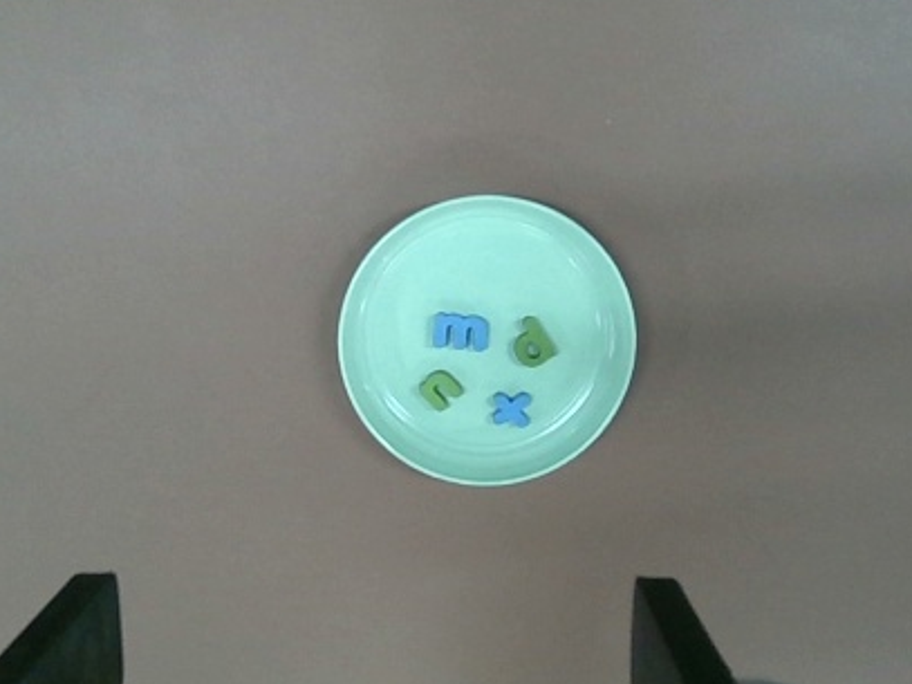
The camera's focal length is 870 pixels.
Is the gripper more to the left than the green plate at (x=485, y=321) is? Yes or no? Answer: yes
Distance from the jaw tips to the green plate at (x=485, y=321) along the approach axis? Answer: 441 millimetres
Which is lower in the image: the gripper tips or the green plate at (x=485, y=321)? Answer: the gripper tips
